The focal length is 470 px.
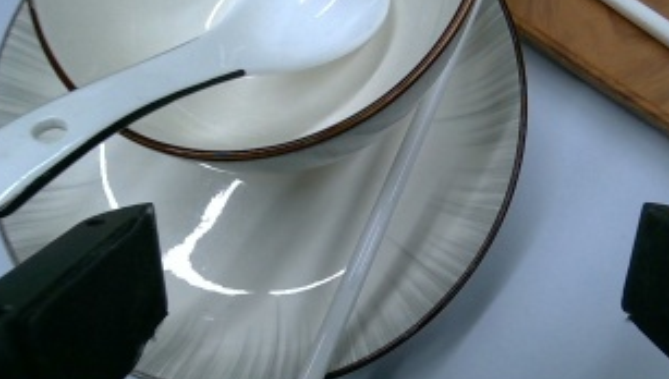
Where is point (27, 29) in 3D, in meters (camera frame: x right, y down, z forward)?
(-0.109, -0.057, 0.178)

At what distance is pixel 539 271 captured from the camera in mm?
162

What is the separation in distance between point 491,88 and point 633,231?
0.236 ft

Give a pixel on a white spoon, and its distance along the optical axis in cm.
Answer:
(184, 59), 12.7 cm

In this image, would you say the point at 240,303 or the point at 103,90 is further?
the point at 240,303

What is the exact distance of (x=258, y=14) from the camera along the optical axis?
0.514ft

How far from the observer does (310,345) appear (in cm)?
15.0

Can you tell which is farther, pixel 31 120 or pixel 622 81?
pixel 622 81

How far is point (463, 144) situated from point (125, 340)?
0.120m

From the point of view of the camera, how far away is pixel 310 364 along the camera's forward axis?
0.142 metres

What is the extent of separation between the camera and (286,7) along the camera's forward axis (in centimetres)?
16.1

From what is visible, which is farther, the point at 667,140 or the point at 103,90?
the point at 667,140

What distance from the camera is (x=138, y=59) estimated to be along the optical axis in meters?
0.147

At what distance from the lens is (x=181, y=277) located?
0.175 meters

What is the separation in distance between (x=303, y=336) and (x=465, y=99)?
97 mm

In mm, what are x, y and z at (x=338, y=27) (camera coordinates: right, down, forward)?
(2, -53, 160)

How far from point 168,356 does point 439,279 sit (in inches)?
3.59

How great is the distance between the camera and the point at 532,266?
162 millimetres
